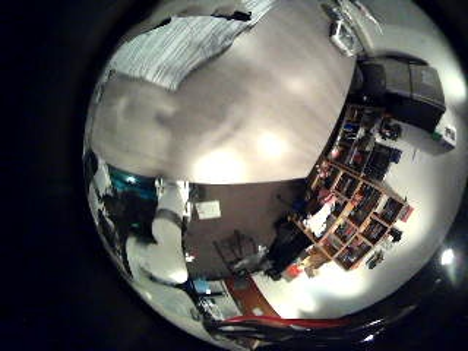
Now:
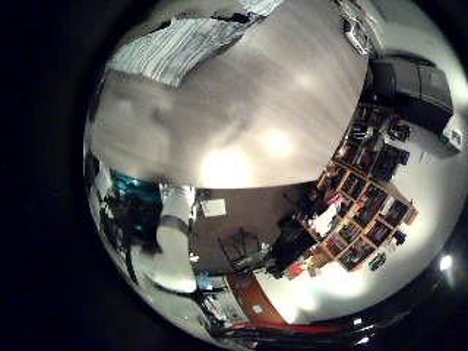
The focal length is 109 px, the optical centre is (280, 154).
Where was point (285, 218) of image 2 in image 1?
[281, 220]
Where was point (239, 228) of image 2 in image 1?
[234, 231]
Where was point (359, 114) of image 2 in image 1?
[350, 115]
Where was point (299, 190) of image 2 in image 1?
[293, 192]
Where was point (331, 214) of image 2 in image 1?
[325, 214]
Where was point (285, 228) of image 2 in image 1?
[281, 230]
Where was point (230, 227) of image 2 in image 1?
[225, 229]
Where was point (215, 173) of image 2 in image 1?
[210, 169]
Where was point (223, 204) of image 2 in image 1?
[217, 205]
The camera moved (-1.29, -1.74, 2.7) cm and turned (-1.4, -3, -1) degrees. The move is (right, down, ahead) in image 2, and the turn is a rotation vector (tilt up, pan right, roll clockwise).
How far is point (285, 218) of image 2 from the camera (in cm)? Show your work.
Match in image 1: (281, 220)
Lens distortion: too large to triangulate
Depth by eye ≈ 205.3 cm
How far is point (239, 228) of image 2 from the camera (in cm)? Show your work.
Match in image 1: (234, 231)
Lens distortion: too large to triangulate
Depth by eye ≈ 151.1 cm
